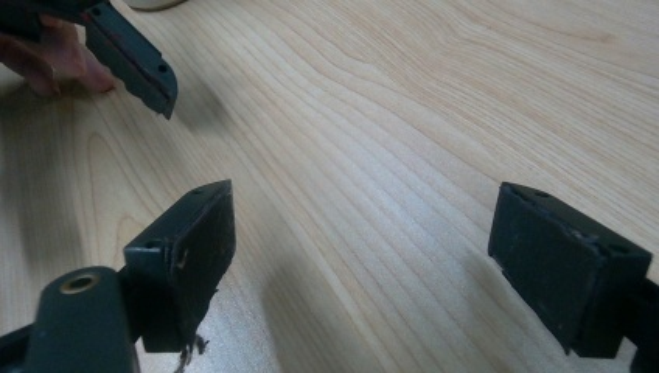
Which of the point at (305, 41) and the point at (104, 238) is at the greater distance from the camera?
The point at (305, 41).
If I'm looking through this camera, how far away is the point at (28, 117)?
Roughly 17.6 centimeters.
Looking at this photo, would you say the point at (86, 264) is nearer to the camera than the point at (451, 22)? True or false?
True.
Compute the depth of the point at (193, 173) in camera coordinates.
Roughly 14.3 centimeters.
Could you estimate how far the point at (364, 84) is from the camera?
Roughly 16.1 centimeters.
